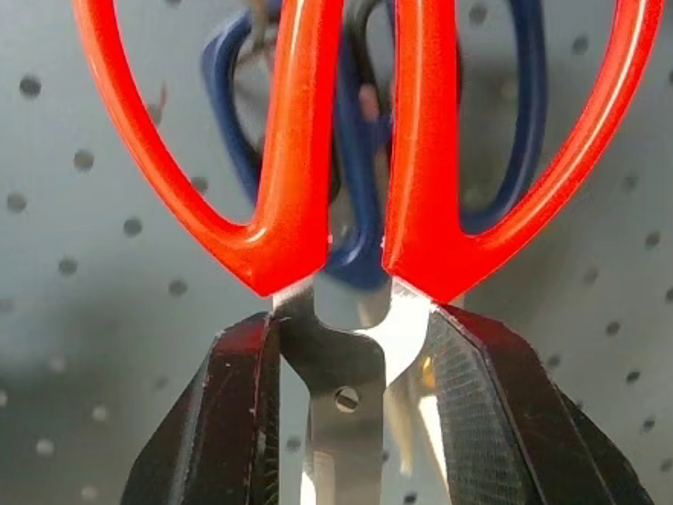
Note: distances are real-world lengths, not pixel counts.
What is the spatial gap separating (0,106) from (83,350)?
0.086m

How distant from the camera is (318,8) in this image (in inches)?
3.36

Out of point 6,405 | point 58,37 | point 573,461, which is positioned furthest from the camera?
point 6,405

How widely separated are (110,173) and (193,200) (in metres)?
0.107

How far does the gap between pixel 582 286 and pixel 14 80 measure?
211 mm

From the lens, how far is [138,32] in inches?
7.10

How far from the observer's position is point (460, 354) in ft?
0.289

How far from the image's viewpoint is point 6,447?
21.6cm

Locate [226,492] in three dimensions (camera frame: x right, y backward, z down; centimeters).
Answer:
(-1.1, -6.1, 2.5)

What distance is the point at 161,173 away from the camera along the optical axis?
96 millimetres

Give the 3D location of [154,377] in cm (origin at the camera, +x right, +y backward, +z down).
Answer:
(-6.7, -21.6, 4.6)

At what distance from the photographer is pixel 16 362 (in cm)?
20.6

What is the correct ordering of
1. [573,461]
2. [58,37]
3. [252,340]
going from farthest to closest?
1. [58,37]
2. [252,340]
3. [573,461]

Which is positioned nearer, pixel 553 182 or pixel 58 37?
pixel 553 182

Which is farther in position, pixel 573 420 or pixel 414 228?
pixel 414 228

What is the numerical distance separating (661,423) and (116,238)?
239mm

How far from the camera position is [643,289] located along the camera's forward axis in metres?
0.240

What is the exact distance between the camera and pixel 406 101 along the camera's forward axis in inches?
3.55

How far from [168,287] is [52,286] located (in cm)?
3.9

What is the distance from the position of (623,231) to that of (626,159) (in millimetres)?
27

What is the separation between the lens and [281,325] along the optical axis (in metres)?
0.101

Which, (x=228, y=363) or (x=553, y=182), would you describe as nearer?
(x=228, y=363)

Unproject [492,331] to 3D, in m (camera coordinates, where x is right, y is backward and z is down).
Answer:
(0.022, -0.087, 0.011)
